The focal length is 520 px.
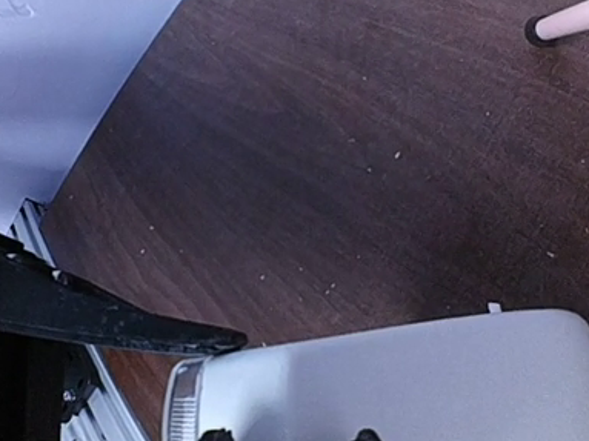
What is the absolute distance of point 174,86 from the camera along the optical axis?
50.5cm

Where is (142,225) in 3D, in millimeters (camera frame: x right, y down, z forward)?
(-140, 5, 468)

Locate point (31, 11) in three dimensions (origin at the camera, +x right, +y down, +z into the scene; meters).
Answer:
(-0.301, -0.234, 0.510)

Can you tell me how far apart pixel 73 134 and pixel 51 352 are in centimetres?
53.9

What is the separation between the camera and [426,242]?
1.002 ft

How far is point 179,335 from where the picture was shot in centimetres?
11.1

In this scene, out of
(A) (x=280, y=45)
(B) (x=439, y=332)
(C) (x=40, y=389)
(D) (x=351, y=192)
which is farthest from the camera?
(A) (x=280, y=45)

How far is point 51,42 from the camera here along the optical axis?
1.782 ft

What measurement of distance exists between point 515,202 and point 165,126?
34.0 centimetres

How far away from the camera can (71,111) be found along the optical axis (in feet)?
1.996

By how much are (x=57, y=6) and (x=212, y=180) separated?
309mm

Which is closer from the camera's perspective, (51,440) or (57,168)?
(51,440)

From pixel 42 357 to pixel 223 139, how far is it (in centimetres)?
31.0

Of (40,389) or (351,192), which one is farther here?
(351,192)

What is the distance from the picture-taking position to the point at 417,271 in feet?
0.995

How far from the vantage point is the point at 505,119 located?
297 mm

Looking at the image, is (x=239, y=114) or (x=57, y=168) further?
(x=57, y=168)

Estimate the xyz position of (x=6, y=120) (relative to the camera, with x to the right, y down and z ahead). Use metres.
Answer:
(-0.356, -0.118, 0.569)

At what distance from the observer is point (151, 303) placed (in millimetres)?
427

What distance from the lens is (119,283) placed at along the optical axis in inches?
18.19

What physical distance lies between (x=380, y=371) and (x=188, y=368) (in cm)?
4.4

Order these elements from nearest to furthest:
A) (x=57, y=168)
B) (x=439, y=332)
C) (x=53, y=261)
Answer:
(x=439, y=332), (x=53, y=261), (x=57, y=168)

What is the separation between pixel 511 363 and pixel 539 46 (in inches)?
9.30
